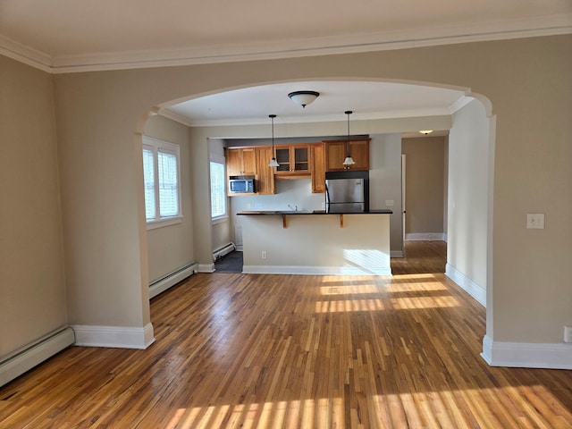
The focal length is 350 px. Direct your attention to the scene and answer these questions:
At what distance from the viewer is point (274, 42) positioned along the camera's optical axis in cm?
280

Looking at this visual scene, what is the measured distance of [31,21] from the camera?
7.95 ft

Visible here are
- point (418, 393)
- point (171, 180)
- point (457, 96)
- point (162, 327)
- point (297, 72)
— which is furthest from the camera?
point (171, 180)

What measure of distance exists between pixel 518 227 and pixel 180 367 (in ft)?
9.48

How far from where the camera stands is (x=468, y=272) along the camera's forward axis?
4711 mm

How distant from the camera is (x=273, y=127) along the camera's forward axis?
5.84 meters

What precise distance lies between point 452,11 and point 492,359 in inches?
102

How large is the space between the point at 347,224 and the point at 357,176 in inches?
62.8

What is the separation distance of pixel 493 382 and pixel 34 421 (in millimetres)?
3101

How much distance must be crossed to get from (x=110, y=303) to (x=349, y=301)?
268 cm

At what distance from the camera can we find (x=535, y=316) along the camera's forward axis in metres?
2.73

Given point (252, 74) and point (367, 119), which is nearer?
point (252, 74)

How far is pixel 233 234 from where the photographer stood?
8359 mm

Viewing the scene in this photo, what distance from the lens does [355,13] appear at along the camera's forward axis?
2.37m

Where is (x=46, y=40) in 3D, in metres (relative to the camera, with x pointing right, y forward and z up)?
(-1.86, 2.73, 1.35)

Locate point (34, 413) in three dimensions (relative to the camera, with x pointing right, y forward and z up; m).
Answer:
(-1.64, 2.30, -1.30)

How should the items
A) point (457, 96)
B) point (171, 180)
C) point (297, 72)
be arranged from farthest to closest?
point (171, 180)
point (457, 96)
point (297, 72)

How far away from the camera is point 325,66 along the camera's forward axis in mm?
2816

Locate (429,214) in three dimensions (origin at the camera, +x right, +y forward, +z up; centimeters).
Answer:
(376, 924, 1)

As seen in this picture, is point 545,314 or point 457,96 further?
point 457,96

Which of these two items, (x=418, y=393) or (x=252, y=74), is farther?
(x=252, y=74)

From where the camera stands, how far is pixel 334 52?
2785 millimetres

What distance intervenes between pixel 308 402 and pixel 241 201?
20.3ft
